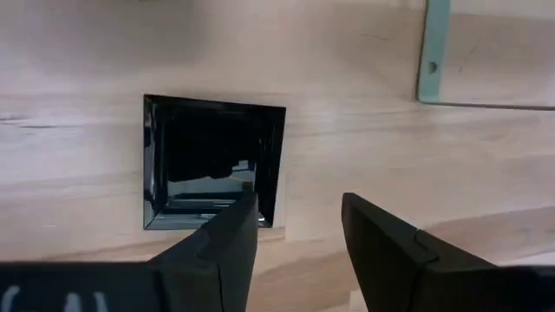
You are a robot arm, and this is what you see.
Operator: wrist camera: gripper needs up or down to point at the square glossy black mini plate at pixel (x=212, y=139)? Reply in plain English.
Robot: To face the square glossy black mini plate at pixel (x=212, y=139) head-on, the arm should shift in its camera frame up.
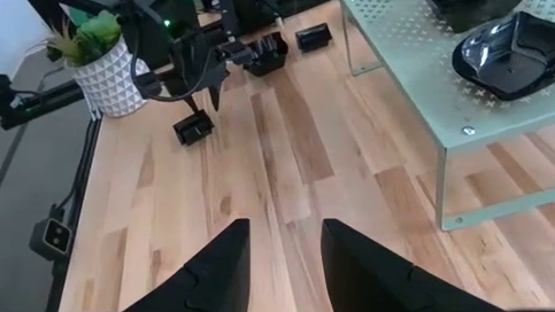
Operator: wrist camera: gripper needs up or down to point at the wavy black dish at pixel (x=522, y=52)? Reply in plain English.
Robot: To face the wavy black dish at pixel (x=522, y=52) head-on, the arm should shift in its camera frame up.
